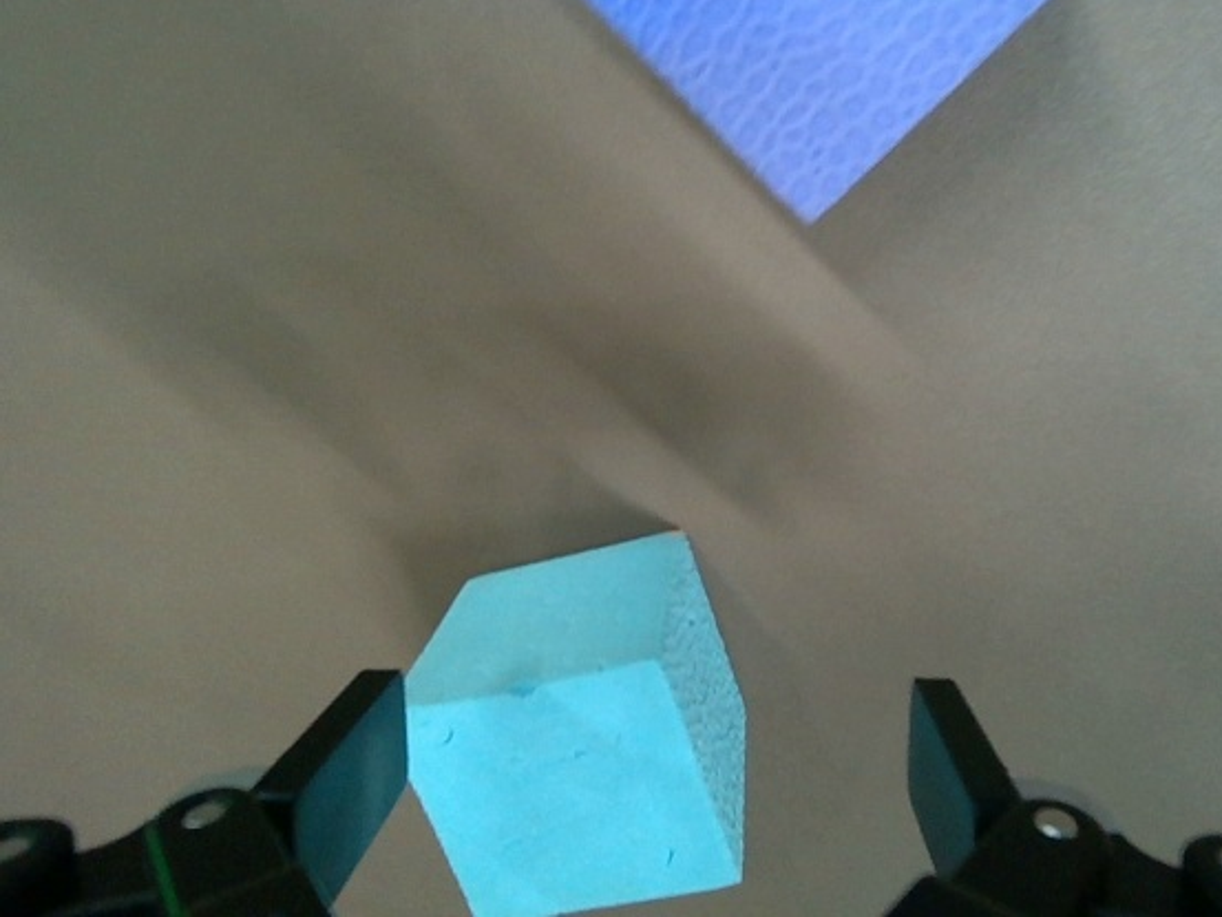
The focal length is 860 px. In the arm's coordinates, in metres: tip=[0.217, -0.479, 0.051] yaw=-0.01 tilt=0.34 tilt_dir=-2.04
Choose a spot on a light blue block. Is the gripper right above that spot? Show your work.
Light blue block: at (577, 741)
Where the gripper would land: (661, 715)
Gap right in the picture ~ -0.017 m
Gap up in the picture ~ -0.007 m
Picture right, in the arm's axes = (cos(yaw), sin(yaw)) = (cos(-0.01), sin(-0.01)) = (1.000, -0.010)
Picture up, in the arm's axes = (-sin(yaw), cos(yaw)) = (0.010, 1.000)
Move = gap right * picture right + gap up * picture up = -0.017 * (1.000, -0.010) + (-0.007) * (0.010, 1.000) = (-0.017, -0.007) m
Goal = tip + move = (0.217, -0.479) + (-0.017, -0.007) = (0.200, -0.486) m
Distance to move = sqrt((-0.017)**2 + (-0.007)**2) = 0.018 m
Lined up (within 0.02 m)? 0.018 < 0.02, so yes
